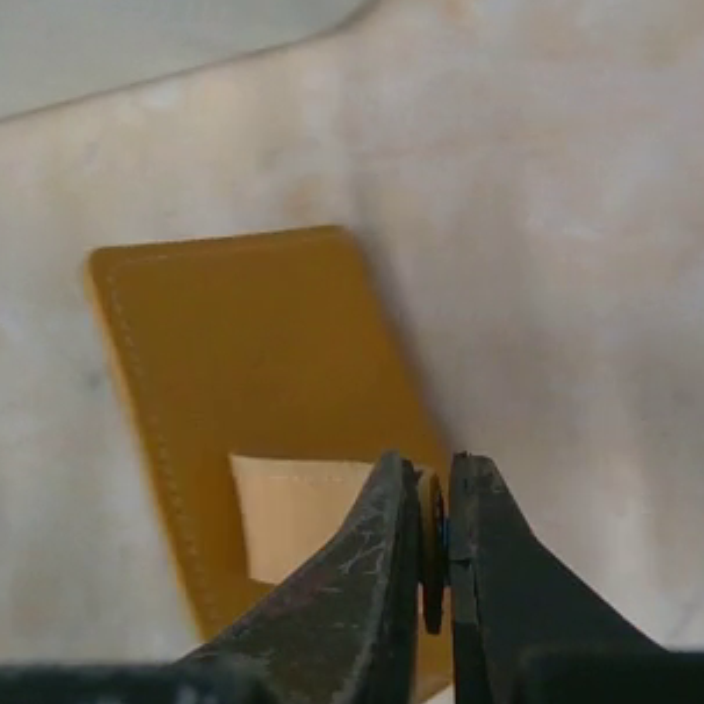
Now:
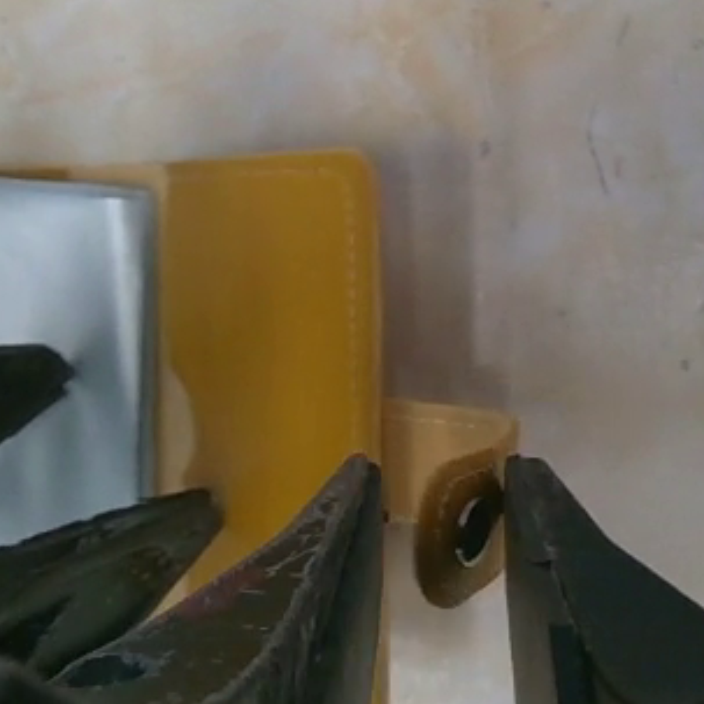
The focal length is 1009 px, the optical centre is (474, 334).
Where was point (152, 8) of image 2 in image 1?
[517, 77]
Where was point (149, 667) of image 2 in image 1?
on the gripper
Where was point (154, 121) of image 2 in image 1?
[511, 184]
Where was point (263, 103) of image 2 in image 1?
[633, 174]
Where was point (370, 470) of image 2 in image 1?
on the gripper
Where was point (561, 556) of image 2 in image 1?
on the gripper
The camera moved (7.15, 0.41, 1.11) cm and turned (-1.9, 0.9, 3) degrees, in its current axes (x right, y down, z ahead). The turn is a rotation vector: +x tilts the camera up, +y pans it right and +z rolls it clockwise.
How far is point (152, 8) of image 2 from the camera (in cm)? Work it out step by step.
In image 1: (517, 77)
Lens distortion: small
Corrected for the turn = (517, 77) rotated by (1.9, -0.9, -3) degrees = (487, 40)
Disparity in x = 487 − 152 = 335 px
Pixels from centre = 487 − 474 = 13 px
Depth = (focal length × move right − pixels from centre × move ahead) ÷ disparity = (1009 × 7.15 − 13 × 1.11) ÷ 335 = (7214.35 − 14.43) ÷ 335 = 7199.92 ÷ 335 = 21.5 cm
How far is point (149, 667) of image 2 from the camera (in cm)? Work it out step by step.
In image 1: it moves with the camera, so can't triangulate
Depth ≈ 7.3 cm
